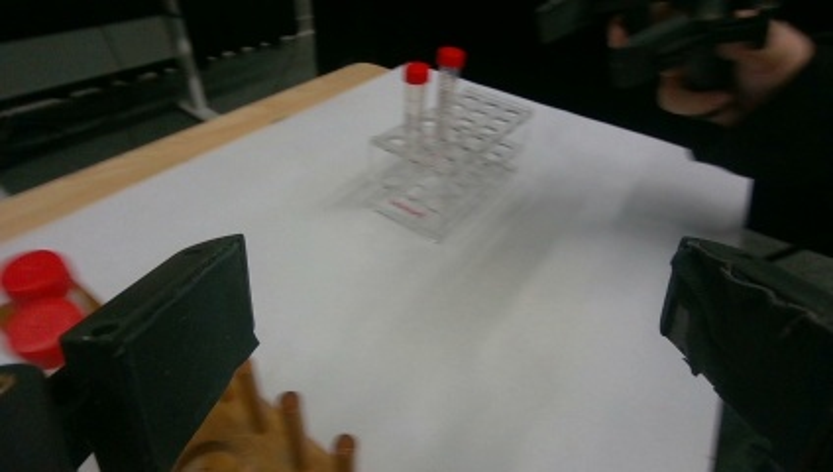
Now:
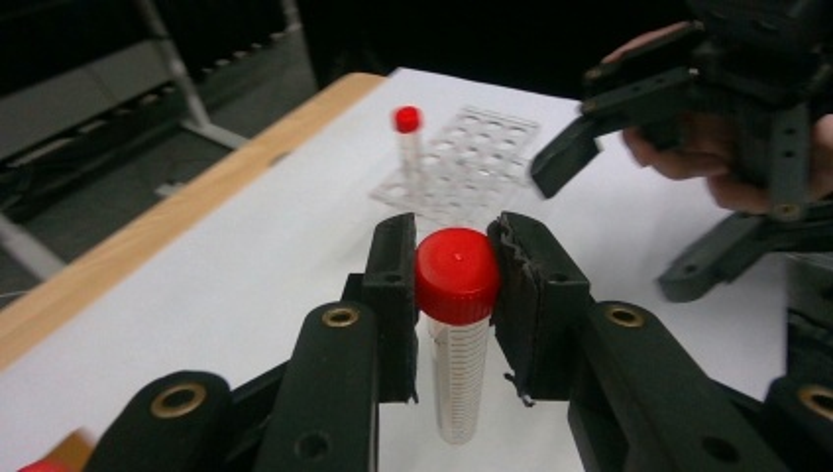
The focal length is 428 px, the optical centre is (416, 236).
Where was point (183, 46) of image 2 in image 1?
[192, 30]
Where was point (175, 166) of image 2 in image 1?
hidden
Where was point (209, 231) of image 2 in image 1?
[205, 166]
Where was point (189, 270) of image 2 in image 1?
[181, 196]
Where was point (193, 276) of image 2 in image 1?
[184, 201]
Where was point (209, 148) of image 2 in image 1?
hidden
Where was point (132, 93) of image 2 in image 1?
[137, 63]
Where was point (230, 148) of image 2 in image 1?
hidden
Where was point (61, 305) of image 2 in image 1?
[43, 213]
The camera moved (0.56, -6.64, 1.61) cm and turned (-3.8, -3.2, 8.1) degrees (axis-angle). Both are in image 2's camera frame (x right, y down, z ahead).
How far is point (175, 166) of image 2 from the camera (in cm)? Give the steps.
Match in image 1: hidden, so can't triangulate
Estimated depth ≈ 163.0 cm
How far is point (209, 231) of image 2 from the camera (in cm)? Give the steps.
Match in image 1: (205, 166)
Lens distortion: small
With the camera's turn undone = (205, 166) rotated by (3.8, 3.2, -8.1) degrees = (222, 167)
Shift in y = 167 - 231 = -64 px
Pixels from centre = 167 - 236 = -69 px
Depth = (focal length * move down - pixels from centre * move ahead) / shift = (428 * (-6.64) - (-69) * 1.61) / (-64) = (-2841.92 - (-111.09)) / (-64) = -2730.83 / (-64) = 42.7 cm
